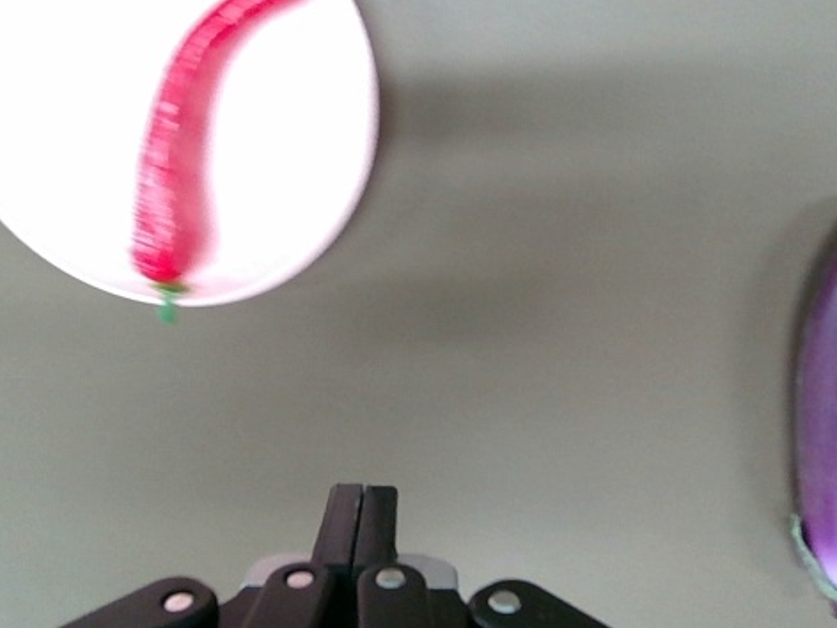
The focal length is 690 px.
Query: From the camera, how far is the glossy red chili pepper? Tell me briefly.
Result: Roughly 12.3in from the viewpoint.
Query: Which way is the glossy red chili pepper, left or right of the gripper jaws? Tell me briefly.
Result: Left, that's it.
